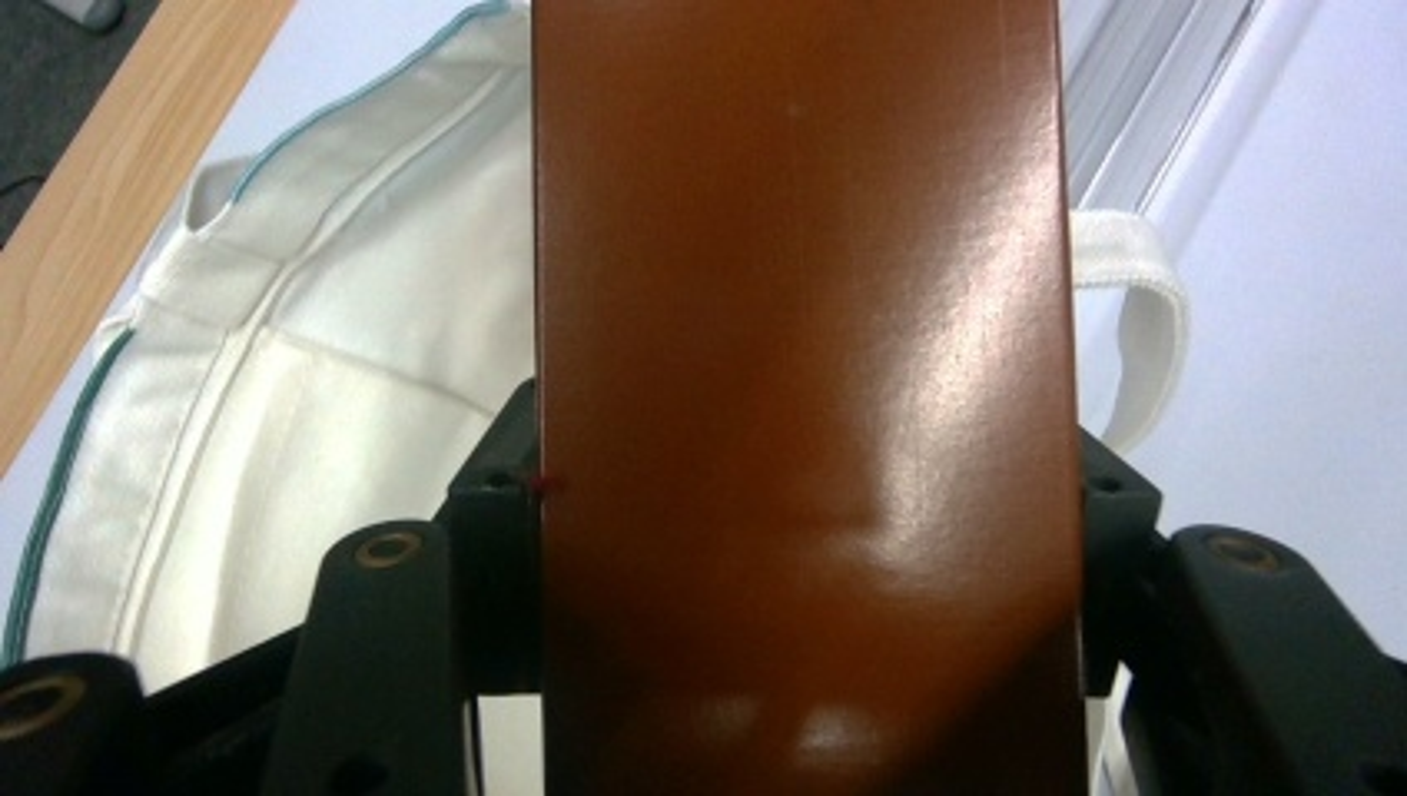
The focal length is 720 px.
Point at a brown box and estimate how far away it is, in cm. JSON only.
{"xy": [798, 383], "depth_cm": 7.5}
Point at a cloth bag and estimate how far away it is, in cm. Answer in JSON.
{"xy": [280, 412], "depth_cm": 22.5}
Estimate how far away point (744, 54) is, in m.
0.076
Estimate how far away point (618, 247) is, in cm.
7.6
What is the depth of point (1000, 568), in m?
0.073
